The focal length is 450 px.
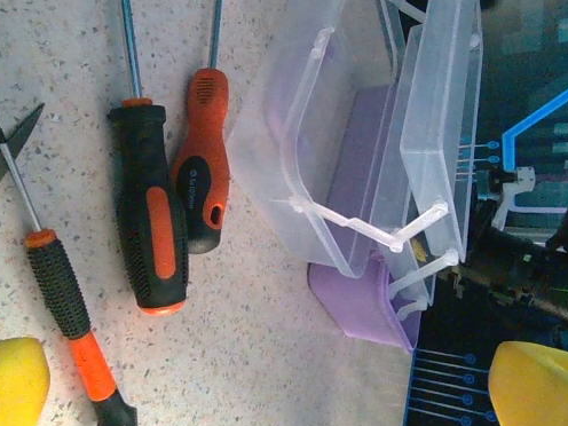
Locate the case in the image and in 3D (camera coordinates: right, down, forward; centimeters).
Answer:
(353, 155), at (7.0, -5.9, 45.8)

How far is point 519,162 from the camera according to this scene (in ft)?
2.541

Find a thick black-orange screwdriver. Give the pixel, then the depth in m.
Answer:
[148, 213], 0.191 m

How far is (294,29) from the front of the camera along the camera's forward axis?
33.5 centimetres

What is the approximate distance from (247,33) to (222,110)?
0.091 meters

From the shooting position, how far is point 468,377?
2.718ft

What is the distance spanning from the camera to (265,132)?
281mm

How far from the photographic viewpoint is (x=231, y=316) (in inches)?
11.56

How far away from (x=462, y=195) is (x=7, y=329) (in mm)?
305

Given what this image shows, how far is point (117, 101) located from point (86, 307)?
95mm

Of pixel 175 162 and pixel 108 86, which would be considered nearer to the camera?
pixel 108 86

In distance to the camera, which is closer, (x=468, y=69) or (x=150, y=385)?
(x=150, y=385)

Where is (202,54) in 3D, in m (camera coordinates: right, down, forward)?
(-0.049, -0.094, 0.259)

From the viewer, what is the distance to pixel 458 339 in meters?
0.872

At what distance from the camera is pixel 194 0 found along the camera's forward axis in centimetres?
25.1

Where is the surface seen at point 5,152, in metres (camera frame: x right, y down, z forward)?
(-0.099, -0.021, 0.151)

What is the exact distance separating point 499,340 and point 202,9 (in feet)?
2.681

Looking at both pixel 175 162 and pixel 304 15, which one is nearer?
pixel 175 162

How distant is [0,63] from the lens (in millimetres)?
155
